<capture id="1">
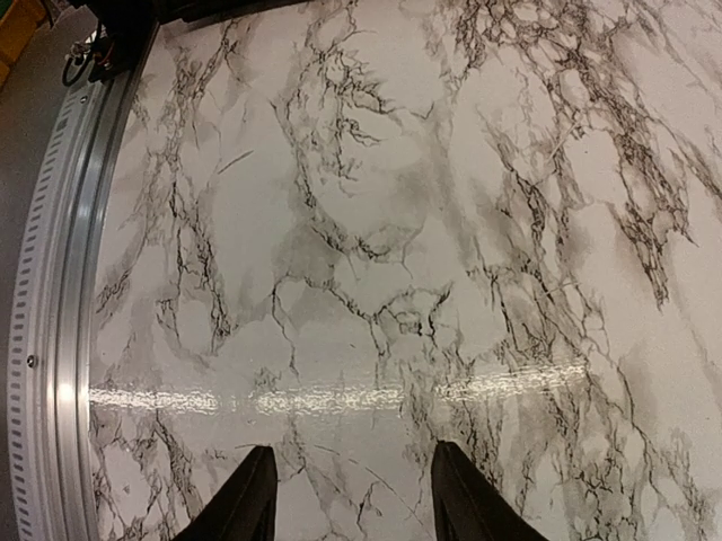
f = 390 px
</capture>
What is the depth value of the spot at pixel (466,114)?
About 23.8 cm
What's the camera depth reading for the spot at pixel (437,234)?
About 21.8 cm
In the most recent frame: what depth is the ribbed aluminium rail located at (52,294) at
About 26.2 cm
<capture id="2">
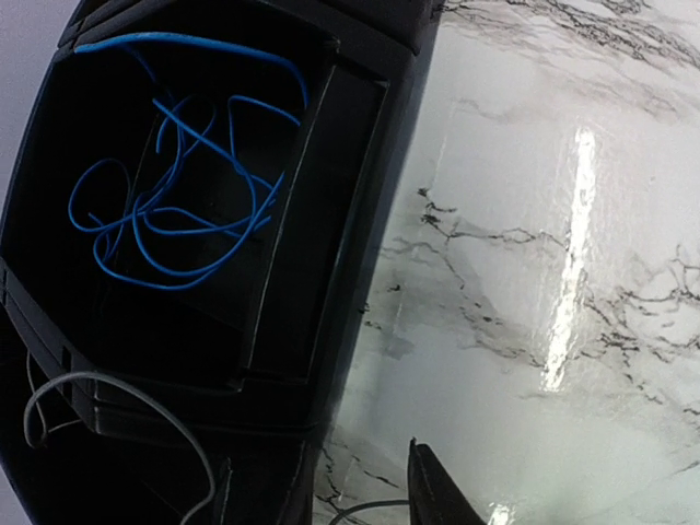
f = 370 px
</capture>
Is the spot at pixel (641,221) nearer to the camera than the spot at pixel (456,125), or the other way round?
The spot at pixel (641,221)
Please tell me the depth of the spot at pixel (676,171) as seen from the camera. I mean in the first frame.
About 20.0 cm
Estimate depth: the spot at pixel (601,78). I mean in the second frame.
About 10.3 cm
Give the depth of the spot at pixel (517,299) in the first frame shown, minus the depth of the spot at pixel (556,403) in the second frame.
9.6 cm
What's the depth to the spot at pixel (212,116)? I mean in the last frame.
About 16.2 cm
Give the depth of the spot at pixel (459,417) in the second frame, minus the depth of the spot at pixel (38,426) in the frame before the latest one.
-11.4 cm
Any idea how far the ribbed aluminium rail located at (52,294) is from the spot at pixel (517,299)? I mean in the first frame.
About 34.9 cm
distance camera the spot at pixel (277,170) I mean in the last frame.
About 14.7 cm
